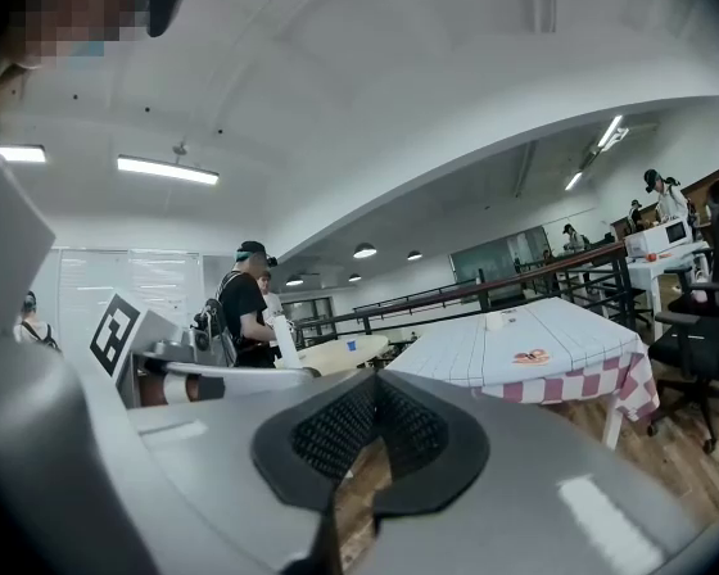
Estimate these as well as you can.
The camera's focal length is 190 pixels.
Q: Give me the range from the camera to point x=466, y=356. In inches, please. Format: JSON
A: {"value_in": 29.3}
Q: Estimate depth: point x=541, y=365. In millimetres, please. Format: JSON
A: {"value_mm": 437}
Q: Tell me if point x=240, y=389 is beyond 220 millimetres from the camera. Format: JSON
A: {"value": false}
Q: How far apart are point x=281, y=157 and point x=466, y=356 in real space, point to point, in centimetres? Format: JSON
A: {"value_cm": 276.6}
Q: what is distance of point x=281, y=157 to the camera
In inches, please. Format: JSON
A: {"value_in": 82.1}
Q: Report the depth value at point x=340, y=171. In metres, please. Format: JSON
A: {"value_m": 1.837}
